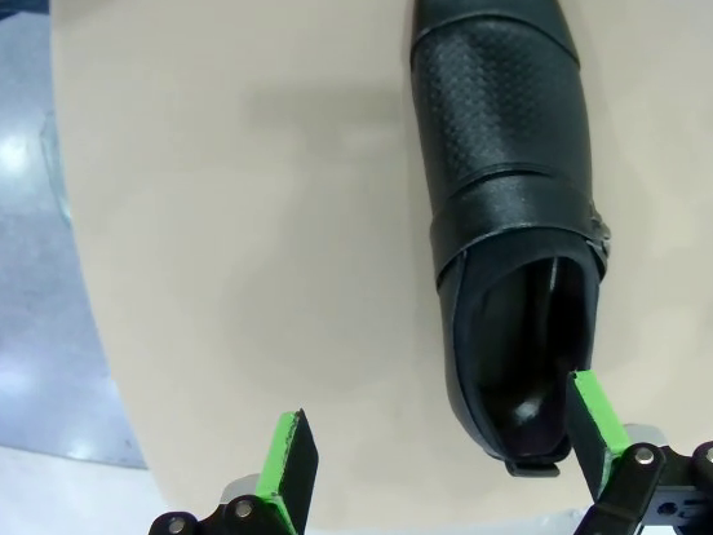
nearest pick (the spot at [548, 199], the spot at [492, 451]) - The spot at [548, 199]
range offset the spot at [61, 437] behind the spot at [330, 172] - 130 cm
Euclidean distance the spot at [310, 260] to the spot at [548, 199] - 14 cm
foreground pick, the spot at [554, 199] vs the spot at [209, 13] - The spot at [554, 199]
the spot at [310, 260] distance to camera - 27 cm
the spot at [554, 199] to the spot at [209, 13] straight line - 20 cm
